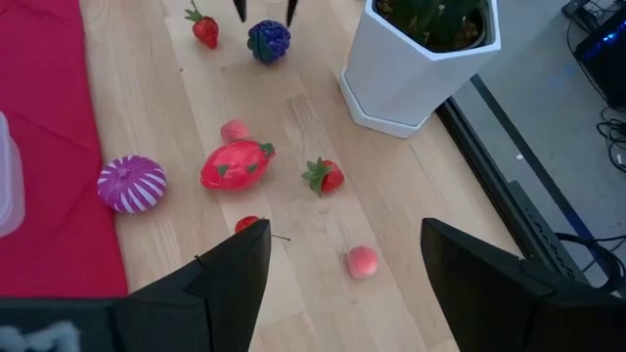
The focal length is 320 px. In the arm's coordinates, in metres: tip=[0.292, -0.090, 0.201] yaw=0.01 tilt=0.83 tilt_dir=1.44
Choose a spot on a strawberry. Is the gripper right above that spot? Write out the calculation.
Strawberry: pixel (325, 176)
Spot straight below the gripper: (291, 297)
Offset right in the picture ≈ 0.028 m
Offset up in the picture ≈ 0.117 m
Picture right, in the arm's axes = (cos(yaw), sin(yaw)) = (cos(0.01), sin(0.01)) = (1.000, 0.010)
Picture up, in the arm's axes = (-sin(yaw), cos(yaw)) = (-0.010, 1.000)
Move = offset right * picture right + offset up * picture up = 0.028 * (1.000, 0.010) + 0.117 * (-0.010, 1.000) = (0.027, 0.117) m
Target = tip + move = (0.292, -0.090) + (0.027, 0.117) = (0.319, 0.027) m
Length of the move = sqrt(0.027^2 + 0.117^2) = 0.120 m
Lined up (within 0.02 m)? 0.120 >= 0.02, so no
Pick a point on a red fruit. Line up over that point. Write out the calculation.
Red fruit: pixel (238, 162)
Spot straight below the gripper: (291, 297)
Offset right in the picture ≈ -0.059 m
Offset up in the picture ≈ 0.114 m
Picture right, in the arm's axes = (cos(yaw), sin(yaw)) = (cos(0.01), sin(0.01)) = (1.000, 0.010)
Picture up, in the arm's axes = (-sin(yaw), cos(yaw)) = (-0.010, 1.000)
Move = offset right * picture right + offset up * picture up = -0.059 * (1.000, 0.010) + 0.114 * (-0.010, 1.000) = (-0.060, 0.113) m
Target = tip + move = (0.292, -0.090) + (-0.060, 0.113) = (0.232, 0.023) m
Length of the move = sqrt((-0.060)^2 + 0.113^2) = 0.128 m
Lined up before moving (within 0.02 m)? 0.128 >= 0.02, so no
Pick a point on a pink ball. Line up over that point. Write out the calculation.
Pink ball: pixel (362, 255)
Spot straight below the gripper: (291, 297)
Offset right in the picture ≈ 0.065 m
Offset up in the picture ≈ 0.038 m
Picture right, in the arm's axes = (cos(yaw), sin(yaw)) = (cos(0.01), sin(0.01)) = (1.000, 0.010)
Picture up, in the arm's axes = (-sin(yaw), cos(yaw)) = (-0.010, 1.000)
Move = offset right * picture right + offset up * picture up = 0.065 * (1.000, 0.010) + 0.038 * (-0.010, 1.000) = (0.065, 0.039) m
Target = tip + move = (0.292, -0.090) + (0.065, 0.039) = (0.357, -0.051) m
Length of the move = sqrt(0.065^2 + 0.039^2) = 0.076 m
Lined up before moving (within 0.02 m)? 0.076 >= 0.02, so no
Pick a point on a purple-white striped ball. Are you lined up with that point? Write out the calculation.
Purple-white striped ball: pixel (131, 181)
Spot straight below the gripper: (291, 297)
Offset right in the picture ≈ -0.148 m
Offset up in the picture ≈ 0.087 m
Picture right, in the arm's axes = (cos(yaw), sin(yaw)) = (cos(0.01), sin(0.01)) = (1.000, 0.010)
Picture up, in the arm's axes = (-sin(yaw), cos(yaw)) = (-0.010, 1.000)
Move = offset right * picture right + offset up * picture up = -0.148 * (1.000, 0.010) + 0.087 * (-0.010, 1.000) = (-0.149, 0.086) m
Target = tip + move = (0.292, -0.090) + (-0.149, 0.086) = (0.143, -0.004) m
Length of the move = sqrt((-0.149)^2 + 0.086^2) = 0.172 m
Lined up (within 0.02 m)? 0.172 >= 0.02, so no
